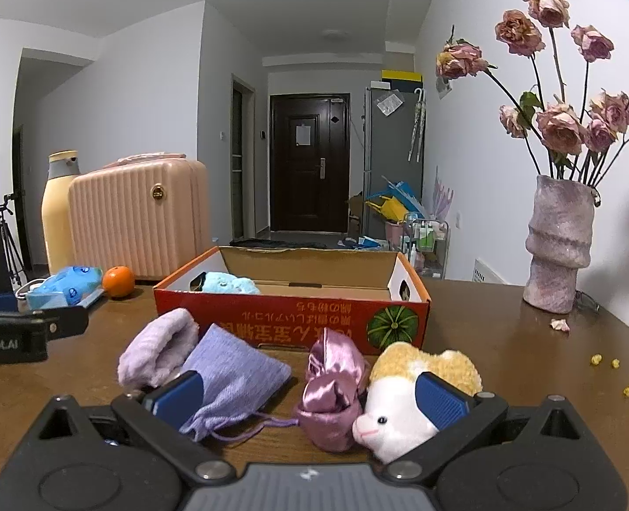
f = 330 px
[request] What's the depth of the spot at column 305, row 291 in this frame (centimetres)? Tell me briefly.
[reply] Maybe 56.2 centimeters.
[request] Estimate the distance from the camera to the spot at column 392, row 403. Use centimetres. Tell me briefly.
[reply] Maybe 21.4 centimeters.
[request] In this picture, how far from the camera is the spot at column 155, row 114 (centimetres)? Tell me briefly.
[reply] About 258.9 centimeters from the camera.
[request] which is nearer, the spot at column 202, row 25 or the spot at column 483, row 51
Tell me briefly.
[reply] Should be the spot at column 483, row 51.
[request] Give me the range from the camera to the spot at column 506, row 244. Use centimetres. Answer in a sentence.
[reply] Its depth is about 114.8 centimeters.
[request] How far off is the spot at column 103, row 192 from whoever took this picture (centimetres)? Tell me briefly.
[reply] About 54.0 centimeters from the camera.
